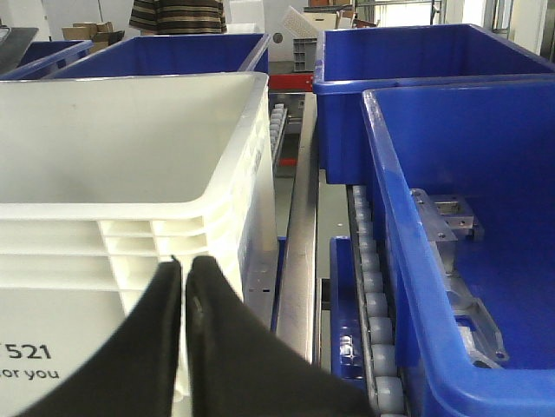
Checking: how far is the metal bracket at pixel [450, 217] from my camera right now? Round it. -> Approx. 52 cm
which one closer to camera, the spot at pixel [173, 380] or the spot at pixel [362, 314]? -> The spot at pixel [173, 380]
Which has the larger distance to the camera, the spot at pixel [16, 189] or the spot at pixel [551, 334]? -> The spot at pixel [16, 189]
Give me the direct distance from the spot at pixel [107, 345] to the metal bracket at pixel [450, 217]. Round it. -> Approx. 51 cm
distance from the spot at pixel [173, 380] to the spot at pixel [551, 334]? Round it. -> Approx. 41 cm
Estimate depth: the spot at pixel [18, 153]. Round it. -> Approx. 54 cm
